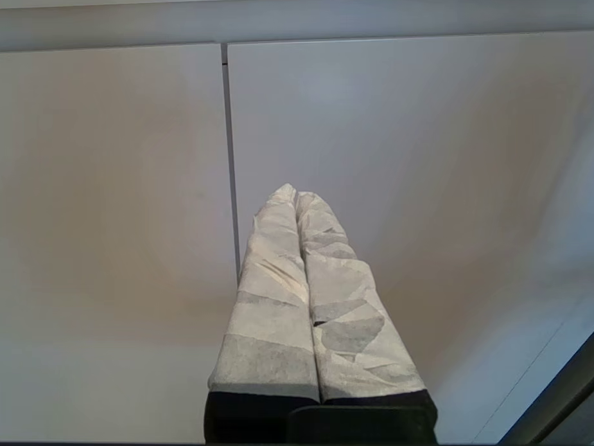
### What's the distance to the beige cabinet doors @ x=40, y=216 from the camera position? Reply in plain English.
In this image, the depth of the beige cabinet doors @ x=40, y=216 is roughly 13.9 in.

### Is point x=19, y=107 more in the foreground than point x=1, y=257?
Yes

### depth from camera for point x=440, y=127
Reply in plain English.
The depth of point x=440, y=127 is 14.9 in.

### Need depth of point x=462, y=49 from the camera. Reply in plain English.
The distance from the camera to point x=462, y=49 is 13.3 in.

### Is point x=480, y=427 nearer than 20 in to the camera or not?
No

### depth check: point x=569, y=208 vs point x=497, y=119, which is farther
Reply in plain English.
As for point x=569, y=208 and point x=497, y=119, the farther away is point x=569, y=208.

